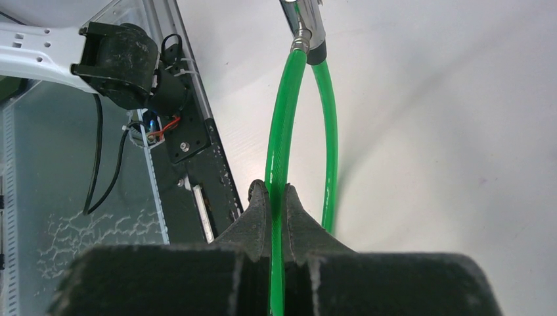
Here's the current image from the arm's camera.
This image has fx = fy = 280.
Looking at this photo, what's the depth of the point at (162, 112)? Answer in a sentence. That's 0.418 m.
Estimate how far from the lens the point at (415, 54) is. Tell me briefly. 0.328 m or so.
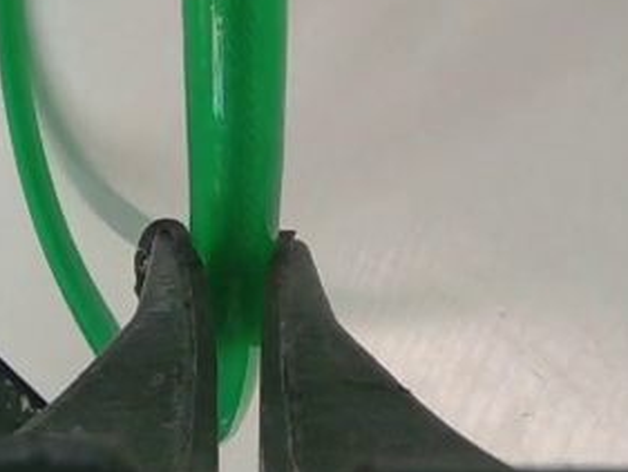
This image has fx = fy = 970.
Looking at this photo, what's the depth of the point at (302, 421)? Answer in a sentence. That's 0.082 m.
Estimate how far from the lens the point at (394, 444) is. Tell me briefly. 0.077 m or so.
